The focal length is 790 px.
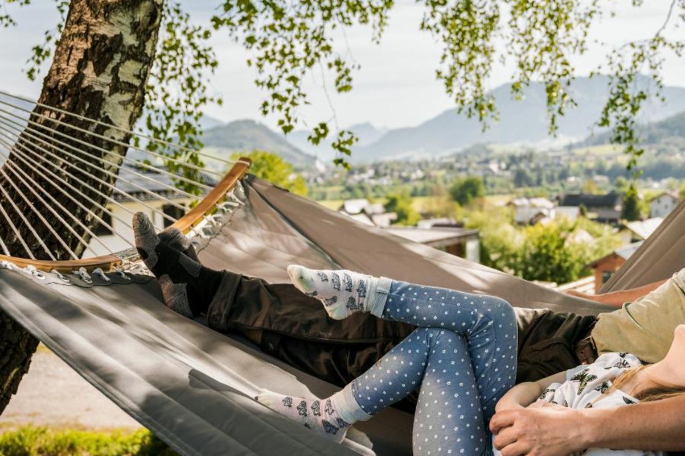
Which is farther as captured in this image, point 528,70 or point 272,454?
point 528,70

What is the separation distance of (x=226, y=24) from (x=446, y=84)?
1.41m

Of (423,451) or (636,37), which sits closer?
(423,451)

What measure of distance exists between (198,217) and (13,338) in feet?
2.00

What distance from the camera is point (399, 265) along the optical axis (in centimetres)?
211

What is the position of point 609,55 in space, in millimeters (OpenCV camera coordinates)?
(1601, -1035, 4675)

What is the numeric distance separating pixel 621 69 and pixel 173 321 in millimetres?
3787

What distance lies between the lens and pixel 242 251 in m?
2.11

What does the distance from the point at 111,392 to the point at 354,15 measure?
3.32 metres

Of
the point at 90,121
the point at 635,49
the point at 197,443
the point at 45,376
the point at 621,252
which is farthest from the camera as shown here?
the point at 621,252

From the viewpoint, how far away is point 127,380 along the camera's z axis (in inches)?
48.6

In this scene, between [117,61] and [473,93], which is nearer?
[117,61]

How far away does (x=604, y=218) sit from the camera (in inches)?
2520

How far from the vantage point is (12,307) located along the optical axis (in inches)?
53.2

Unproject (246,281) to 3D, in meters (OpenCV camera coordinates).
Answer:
(-0.21, 0.12, 1.75)

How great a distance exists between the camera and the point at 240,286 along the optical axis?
1737 mm

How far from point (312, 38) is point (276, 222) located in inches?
80.2

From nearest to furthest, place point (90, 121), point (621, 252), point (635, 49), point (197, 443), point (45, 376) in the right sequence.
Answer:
point (197, 443) → point (90, 121) → point (635, 49) → point (45, 376) → point (621, 252)

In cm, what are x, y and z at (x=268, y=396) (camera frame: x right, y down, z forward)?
(-13, 31, 143)

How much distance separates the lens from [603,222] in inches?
2476

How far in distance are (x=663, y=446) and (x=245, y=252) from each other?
1271 millimetres

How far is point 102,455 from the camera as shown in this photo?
5.59m

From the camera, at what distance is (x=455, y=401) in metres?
1.32
